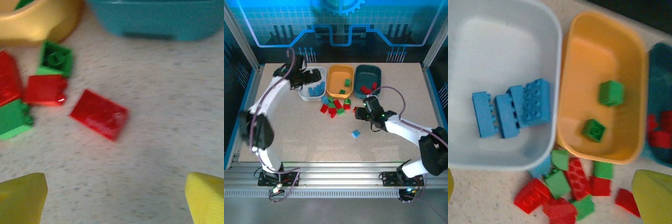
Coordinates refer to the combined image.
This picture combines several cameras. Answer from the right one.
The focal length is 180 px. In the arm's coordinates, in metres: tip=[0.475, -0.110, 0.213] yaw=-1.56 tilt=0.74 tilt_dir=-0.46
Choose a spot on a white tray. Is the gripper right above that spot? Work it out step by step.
White tray: at (483, 46)
Spot straight below the gripper: (494, 156)
Error right in the image ≈ -0.022 m
Error up in the image ≈ 0.172 m
Image right, in the arm's axes = (cos(yaw), sin(yaw)) = (cos(-1.56), sin(-1.56)) = (0.011, -1.000)
Image up, in the arm's axes = (-sin(yaw), cos(yaw)) = (1.000, 0.011)
Move = error right × image right + error up × image up = -0.022 × (0.011, -1.000) + 0.172 × (1.000, 0.011) = (0.172, 0.024) m
New position = tip + move = (0.475, -0.110) + (0.172, 0.024) = (0.647, -0.086) m
Distance to move = √(0.172² + 0.024²) = 0.174 m
Lined up (within 0.02 m)? 0.174 ≥ 0.02, so no
